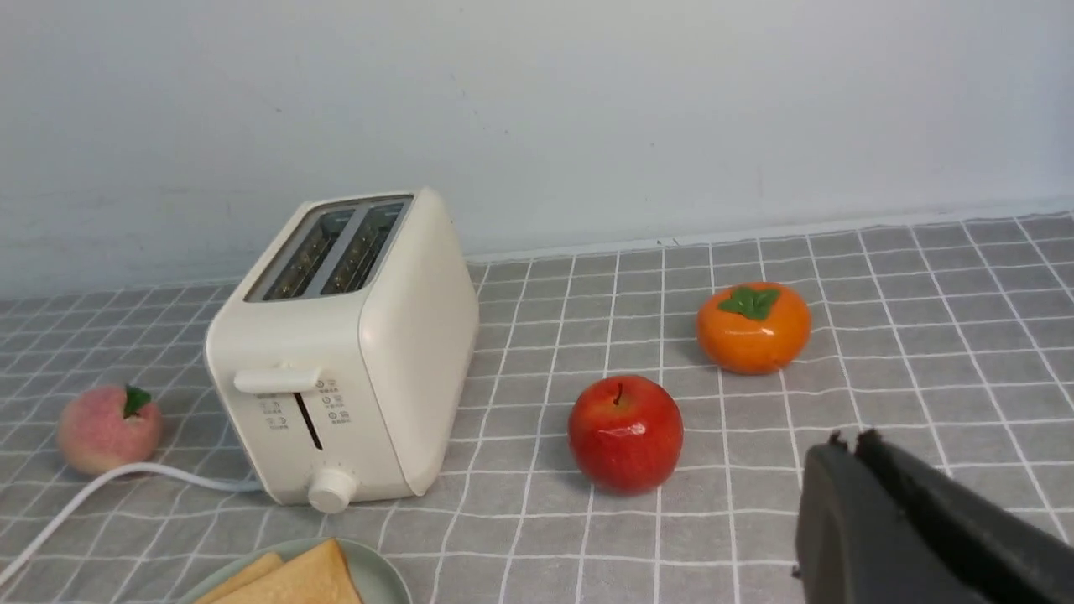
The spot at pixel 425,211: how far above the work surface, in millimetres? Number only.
164
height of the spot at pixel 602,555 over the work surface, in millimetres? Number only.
0
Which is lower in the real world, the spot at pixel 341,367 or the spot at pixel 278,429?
spot at pixel 278,429
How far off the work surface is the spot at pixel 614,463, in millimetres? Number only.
45
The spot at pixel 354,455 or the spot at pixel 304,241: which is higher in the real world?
spot at pixel 304,241
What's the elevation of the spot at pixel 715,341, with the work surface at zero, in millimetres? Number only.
36
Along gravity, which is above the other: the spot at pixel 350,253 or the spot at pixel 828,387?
spot at pixel 350,253
